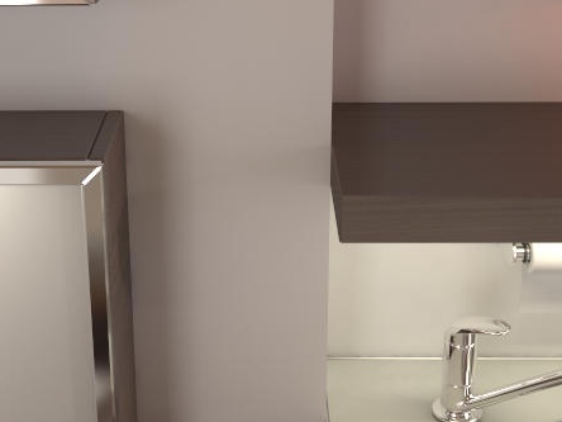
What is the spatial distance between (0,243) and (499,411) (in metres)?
0.65

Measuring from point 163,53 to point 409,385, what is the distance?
1.79 feet

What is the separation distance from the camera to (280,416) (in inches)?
53.6

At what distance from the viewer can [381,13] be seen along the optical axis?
52.1 inches

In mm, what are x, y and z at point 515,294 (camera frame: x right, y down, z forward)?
(302, 107, 1471)

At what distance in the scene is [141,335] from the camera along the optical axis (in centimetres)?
132

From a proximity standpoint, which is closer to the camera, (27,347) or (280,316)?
(27,347)

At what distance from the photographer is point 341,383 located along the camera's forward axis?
4.74 feet

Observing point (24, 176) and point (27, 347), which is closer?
point (24, 176)

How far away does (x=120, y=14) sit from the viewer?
3.82 feet

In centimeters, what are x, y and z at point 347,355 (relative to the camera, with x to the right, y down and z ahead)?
(9, 19, 150)

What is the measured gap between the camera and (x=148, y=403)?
4.43 feet

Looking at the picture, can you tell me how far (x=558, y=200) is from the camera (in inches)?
43.1

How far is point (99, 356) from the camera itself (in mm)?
1134

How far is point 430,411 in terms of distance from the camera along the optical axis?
1391mm

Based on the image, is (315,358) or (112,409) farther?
(315,358)

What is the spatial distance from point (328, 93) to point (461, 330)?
325mm

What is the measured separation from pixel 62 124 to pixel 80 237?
139mm

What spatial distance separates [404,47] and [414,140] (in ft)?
0.50

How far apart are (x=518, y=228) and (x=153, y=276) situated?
0.42m

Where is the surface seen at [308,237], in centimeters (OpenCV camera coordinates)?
(3, 3, 127)

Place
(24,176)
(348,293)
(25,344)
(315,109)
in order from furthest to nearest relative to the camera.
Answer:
(348,293) → (315,109) → (25,344) → (24,176)

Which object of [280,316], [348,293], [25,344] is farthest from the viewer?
[348,293]
